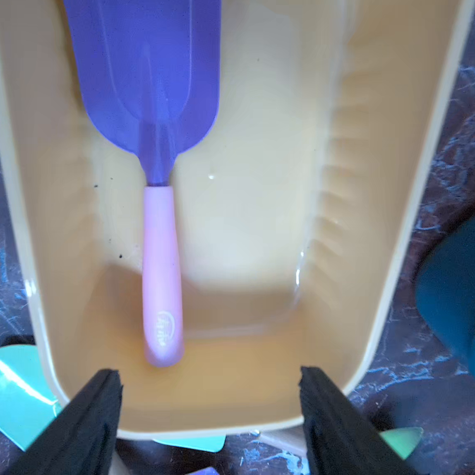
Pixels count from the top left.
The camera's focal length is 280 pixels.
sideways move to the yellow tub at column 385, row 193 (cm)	9 right
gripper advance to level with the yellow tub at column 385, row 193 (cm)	6
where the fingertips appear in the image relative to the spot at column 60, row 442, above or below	above
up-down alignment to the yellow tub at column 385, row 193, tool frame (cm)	4 up
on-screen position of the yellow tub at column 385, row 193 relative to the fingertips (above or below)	above
